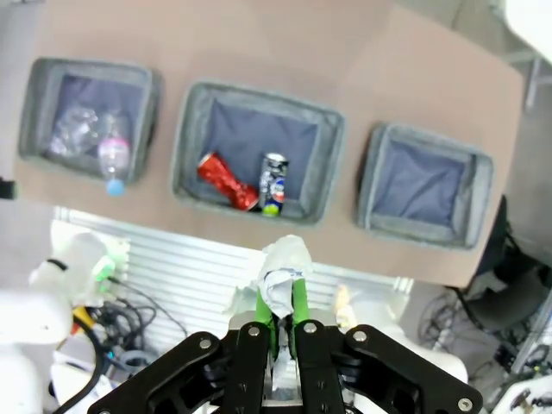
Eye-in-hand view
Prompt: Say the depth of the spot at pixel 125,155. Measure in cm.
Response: Around 51.0 centimeters.

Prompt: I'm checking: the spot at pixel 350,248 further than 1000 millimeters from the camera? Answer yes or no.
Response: No.

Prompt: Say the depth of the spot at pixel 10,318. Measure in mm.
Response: Around 398 millimeters.

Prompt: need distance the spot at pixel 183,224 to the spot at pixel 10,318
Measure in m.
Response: Around 0.407 meters.

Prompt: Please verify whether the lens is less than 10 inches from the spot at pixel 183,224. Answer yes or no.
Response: No.

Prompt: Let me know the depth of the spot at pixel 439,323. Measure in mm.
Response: Around 1777 millimeters.

